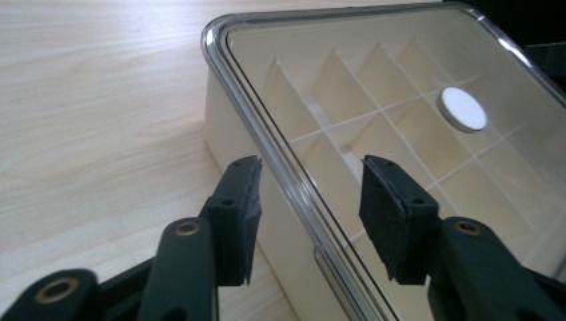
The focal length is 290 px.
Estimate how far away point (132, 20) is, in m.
0.24
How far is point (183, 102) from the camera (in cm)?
21.6
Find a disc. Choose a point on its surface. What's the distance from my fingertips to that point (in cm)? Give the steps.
Where the fingertips would meet: pixel (307, 179), depth ≈ 11.4 cm
Disc: pixel (462, 109), depth ≈ 19.1 cm
Forward = object depth - fingertip depth = 19.1 - 11.4 = 7.7 cm
Right of the fingertips ≈ 10.9 cm
Down from the fingertips ≈ -4.2 cm
Straight-line distance = sqrt(forward^2 + right^2 + down^2) = sqrt(7.7^2 + 10.9^2 + (-4.2)^2) = 14.0 cm
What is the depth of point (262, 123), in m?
0.13
